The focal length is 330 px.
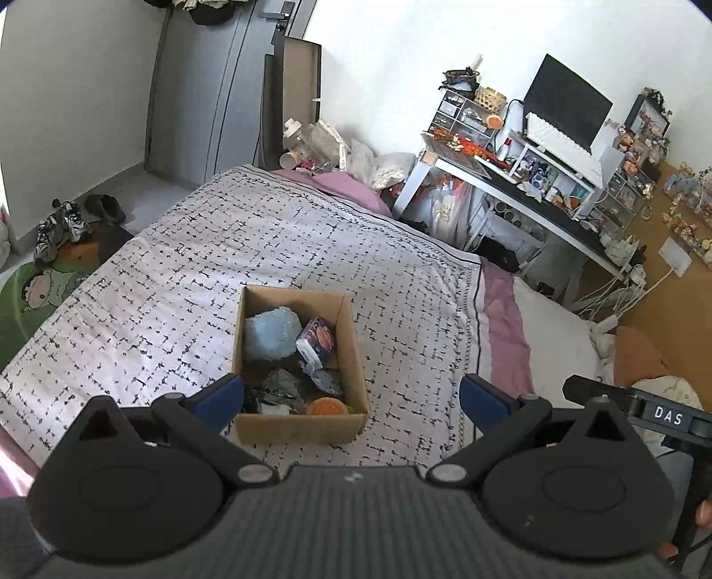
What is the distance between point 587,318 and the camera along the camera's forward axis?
3.382ft

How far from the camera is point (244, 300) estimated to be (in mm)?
456

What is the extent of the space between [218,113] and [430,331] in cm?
141.3

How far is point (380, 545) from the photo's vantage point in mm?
41

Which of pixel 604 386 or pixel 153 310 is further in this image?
pixel 153 310

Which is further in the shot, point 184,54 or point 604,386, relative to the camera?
point 184,54

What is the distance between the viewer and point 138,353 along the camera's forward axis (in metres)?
0.421

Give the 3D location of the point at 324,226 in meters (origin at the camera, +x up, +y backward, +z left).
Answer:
(0.174, -0.804, 0.069)

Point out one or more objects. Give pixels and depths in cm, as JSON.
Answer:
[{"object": "pale blue plush", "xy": [272, 334], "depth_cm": 42.1}, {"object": "purple tissue pack", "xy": [317, 342], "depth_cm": 46.9}, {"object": "orange burger-shaped toy", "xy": [328, 406], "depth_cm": 41.0}, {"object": "cluttered desk", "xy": [525, 187], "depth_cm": 94.8}, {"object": "patterned bedspread", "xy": [187, 276], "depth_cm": 55.6}, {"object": "cardboard box", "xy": [352, 352], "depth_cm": 44.0}]

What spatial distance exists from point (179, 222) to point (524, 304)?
925mm

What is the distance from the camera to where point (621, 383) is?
66.4 centimetres

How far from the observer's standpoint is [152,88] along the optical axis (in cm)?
126.3

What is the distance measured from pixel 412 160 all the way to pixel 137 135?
1.461 m

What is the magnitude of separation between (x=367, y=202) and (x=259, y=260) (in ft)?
1.552

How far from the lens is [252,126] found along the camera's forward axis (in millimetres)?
1345

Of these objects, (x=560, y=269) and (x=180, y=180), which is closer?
(x=560, y=269)

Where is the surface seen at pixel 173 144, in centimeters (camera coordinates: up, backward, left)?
(81.4, -145.9, 96.2)

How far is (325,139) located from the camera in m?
1.039
